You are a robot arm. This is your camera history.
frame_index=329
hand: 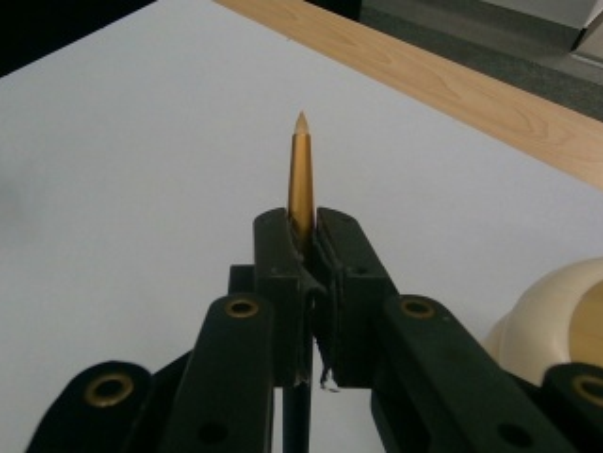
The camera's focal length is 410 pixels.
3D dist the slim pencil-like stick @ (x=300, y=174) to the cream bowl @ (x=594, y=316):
6.3 inches
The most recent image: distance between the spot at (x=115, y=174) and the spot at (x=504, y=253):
11.7 inches
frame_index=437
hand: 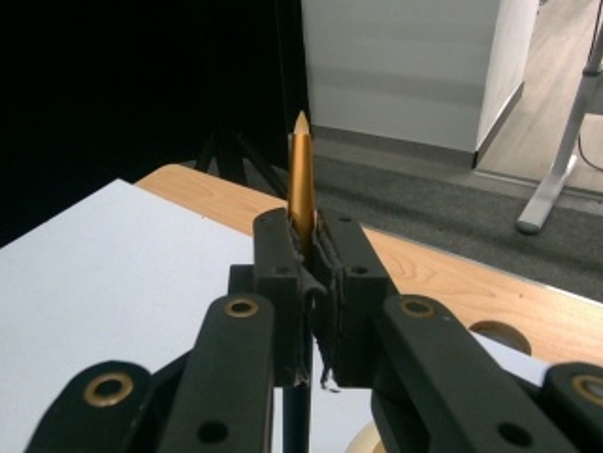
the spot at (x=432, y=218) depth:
58.3 inches
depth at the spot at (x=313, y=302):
3.4 inches
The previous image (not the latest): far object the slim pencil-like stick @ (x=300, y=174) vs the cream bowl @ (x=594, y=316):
the cream bowl
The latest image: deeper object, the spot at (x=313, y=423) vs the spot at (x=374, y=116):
the spot at (x=374, y=116)
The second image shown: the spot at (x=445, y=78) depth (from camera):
61.1 inches
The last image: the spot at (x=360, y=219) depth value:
59.4 inches
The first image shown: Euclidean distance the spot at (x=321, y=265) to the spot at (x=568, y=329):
4.1 inches
